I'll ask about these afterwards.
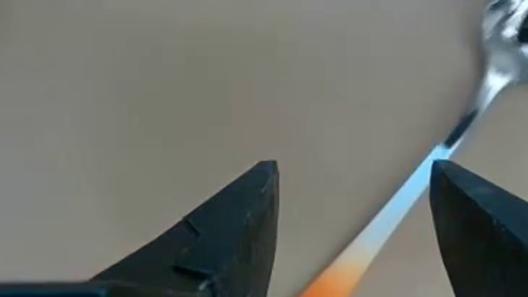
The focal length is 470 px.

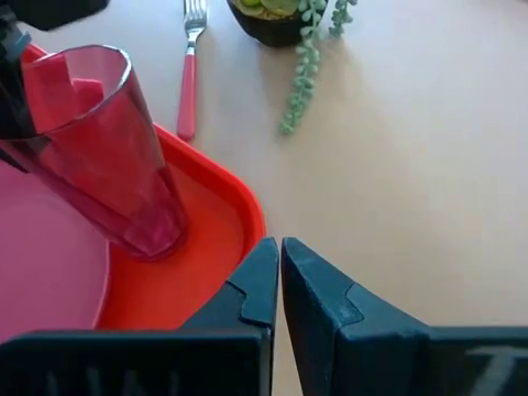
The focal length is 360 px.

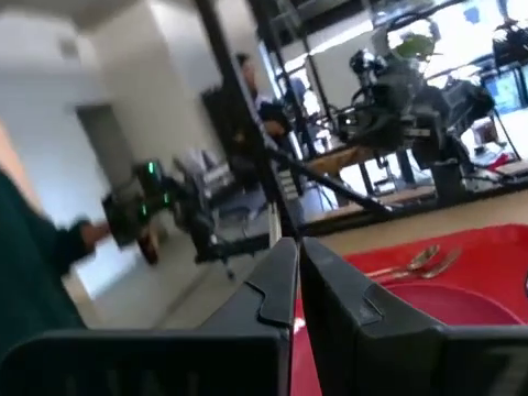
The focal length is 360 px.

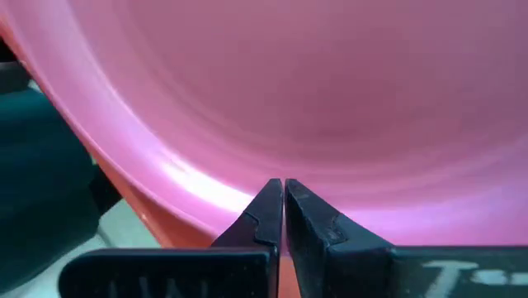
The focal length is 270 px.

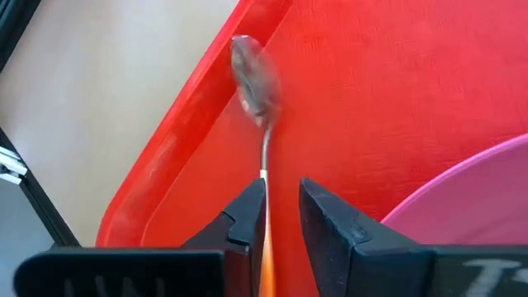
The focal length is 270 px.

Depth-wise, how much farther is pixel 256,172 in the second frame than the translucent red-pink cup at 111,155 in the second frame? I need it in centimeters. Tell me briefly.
Roughly 13.1 centimeters farther from the camera.

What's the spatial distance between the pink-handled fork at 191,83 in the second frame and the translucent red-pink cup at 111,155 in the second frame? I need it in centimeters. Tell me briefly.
roughly 19.2 centimeters

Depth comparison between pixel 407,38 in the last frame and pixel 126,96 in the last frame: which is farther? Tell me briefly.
That would be pixel 126,96 in the last frame.

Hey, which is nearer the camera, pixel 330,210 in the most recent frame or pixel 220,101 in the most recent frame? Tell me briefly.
Pixel 330,210 in the most recent frame sits closer.

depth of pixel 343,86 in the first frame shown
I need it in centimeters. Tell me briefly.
Roughly 13.5 centimeters.

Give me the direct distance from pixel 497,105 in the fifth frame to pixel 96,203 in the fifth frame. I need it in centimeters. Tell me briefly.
Just about 29.0 centimeters.

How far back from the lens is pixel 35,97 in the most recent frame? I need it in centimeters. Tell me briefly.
Close to 29.1 centimeters.

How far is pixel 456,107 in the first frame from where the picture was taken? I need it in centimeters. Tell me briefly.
Close to 13.2 centimeters.

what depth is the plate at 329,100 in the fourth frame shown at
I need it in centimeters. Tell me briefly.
Roughly 12.1 centimeters from the viewpoint.

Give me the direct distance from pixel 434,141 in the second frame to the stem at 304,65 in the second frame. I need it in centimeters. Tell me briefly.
Roughly 14.1 centimeters.

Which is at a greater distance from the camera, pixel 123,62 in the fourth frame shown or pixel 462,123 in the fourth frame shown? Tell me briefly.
Pixel 123,62 in the fourth frame shown is farther.

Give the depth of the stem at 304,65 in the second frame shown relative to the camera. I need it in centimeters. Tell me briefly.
About 35.6 centimeters.

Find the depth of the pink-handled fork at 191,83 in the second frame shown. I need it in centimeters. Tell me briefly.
It's about 37.6 centimeters away.

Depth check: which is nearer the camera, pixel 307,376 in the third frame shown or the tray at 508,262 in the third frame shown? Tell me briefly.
Pixel 307,376 in the third frame shown is nearer.

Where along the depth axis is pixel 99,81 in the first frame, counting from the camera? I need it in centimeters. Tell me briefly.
14.5 centimeters from the camera.

